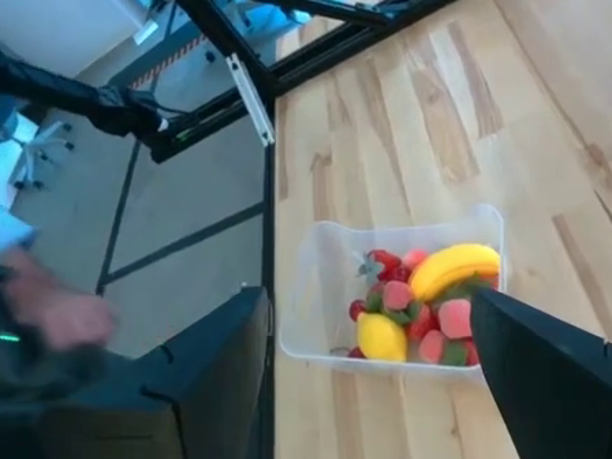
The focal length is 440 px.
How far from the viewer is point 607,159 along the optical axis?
39.9 cm

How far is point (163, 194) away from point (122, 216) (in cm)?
32.4

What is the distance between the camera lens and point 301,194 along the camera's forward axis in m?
0.618

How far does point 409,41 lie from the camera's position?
65.8cm

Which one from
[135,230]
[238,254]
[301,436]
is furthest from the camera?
[135,230]

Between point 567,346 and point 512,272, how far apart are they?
1.177ft

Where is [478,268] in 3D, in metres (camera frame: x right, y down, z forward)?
(0.155, 0.035, 0.389)

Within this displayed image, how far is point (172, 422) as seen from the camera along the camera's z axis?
0.056 meters

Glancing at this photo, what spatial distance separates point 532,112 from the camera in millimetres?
474

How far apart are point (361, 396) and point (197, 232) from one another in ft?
6.119

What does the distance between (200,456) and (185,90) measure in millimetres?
3289

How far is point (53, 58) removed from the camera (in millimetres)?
4263

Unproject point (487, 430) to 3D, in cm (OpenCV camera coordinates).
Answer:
(14.6, 16.2, 34.6)

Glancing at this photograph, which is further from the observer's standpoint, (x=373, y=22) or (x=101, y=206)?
(x=101, y=206)

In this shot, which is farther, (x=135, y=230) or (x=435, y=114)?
(x=135, y=230)

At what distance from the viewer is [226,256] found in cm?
198.7

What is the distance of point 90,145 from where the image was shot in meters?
3.557

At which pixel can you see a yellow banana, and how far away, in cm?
(454, 271), 39.6 cm
